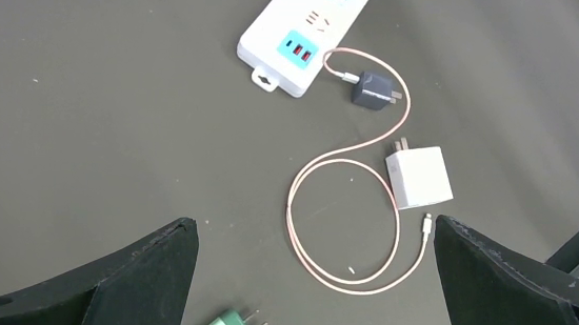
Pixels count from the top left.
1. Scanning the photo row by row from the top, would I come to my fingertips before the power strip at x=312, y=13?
no
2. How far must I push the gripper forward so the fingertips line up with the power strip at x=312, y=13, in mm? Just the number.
315
